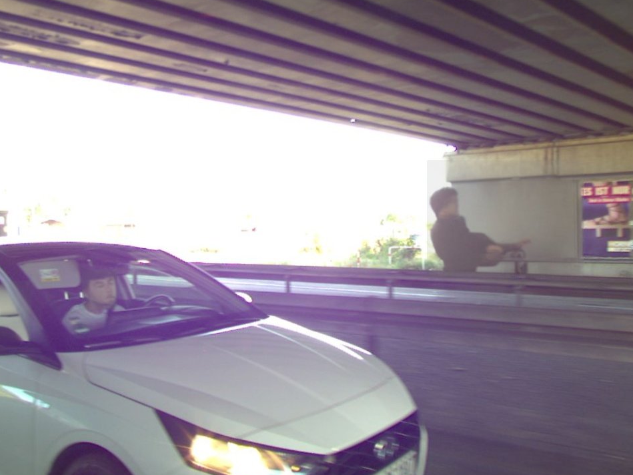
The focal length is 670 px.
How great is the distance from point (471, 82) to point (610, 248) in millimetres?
10171

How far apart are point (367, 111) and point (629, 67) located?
7.15 metres

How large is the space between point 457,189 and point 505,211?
1.90 meters

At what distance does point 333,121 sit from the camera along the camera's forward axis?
21.0 meters

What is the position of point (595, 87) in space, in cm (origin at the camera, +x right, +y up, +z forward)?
(677, 362, 1794)

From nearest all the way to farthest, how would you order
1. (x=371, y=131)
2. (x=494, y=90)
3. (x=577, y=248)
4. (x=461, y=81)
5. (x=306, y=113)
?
(x=461, y=81)
(x=494, y=90)
(x=306, y=113)
(x=371, y=131)
(x=577, y=248)

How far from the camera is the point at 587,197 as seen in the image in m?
24.3

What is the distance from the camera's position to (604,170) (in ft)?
79.0

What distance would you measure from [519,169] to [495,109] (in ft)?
18.8

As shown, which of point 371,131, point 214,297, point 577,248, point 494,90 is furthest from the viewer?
point 577,248

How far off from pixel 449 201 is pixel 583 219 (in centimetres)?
460

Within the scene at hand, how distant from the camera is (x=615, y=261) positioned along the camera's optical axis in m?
23.8

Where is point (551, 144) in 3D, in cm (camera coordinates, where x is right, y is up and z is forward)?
(802, 318, 2506)

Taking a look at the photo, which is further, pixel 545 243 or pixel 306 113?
pixel 545 243

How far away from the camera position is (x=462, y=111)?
20490 mm

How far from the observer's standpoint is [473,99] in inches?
745

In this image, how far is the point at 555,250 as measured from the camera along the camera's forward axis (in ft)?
81.4

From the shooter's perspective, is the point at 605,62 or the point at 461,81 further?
the point at 605,62

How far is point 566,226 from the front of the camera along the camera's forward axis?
24624 mm

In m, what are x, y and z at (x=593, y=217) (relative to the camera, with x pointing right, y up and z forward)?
(9.05, 0.68, 24.22)

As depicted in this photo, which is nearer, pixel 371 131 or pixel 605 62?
pixel 605 62

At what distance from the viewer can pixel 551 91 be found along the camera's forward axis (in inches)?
712

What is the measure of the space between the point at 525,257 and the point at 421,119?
7.17m
